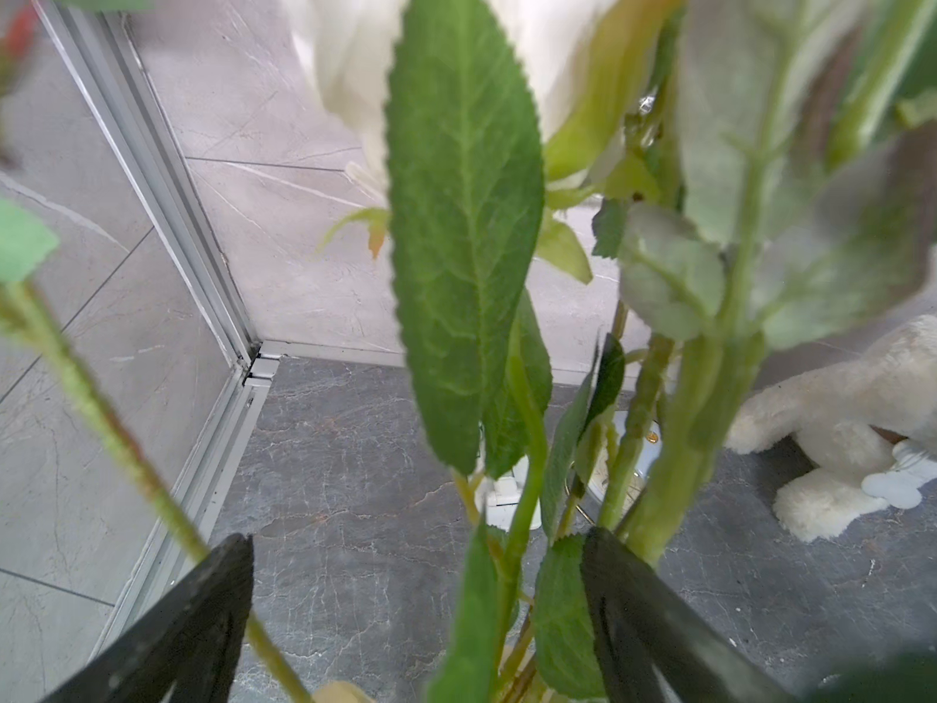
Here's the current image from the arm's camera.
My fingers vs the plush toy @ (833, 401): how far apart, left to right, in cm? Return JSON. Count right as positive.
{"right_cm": 34.5}

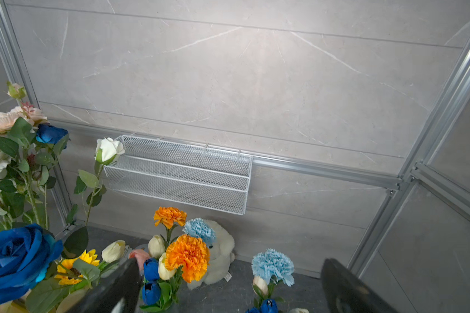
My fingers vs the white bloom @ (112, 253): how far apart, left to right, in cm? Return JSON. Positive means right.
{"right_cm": -25.2}

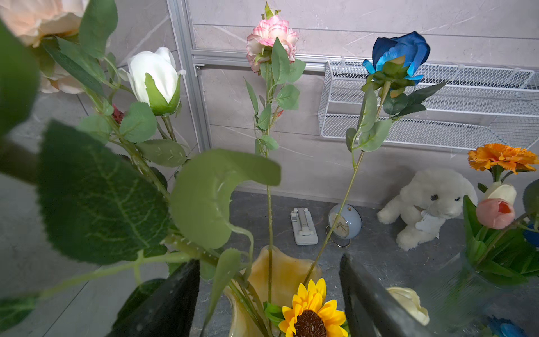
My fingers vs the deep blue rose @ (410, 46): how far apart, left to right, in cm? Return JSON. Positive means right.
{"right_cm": 16.0}

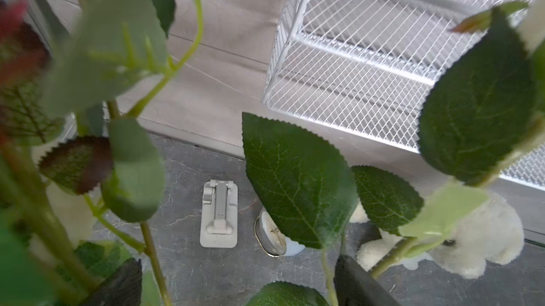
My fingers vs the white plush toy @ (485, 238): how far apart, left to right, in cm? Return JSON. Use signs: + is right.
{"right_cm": 30.3}

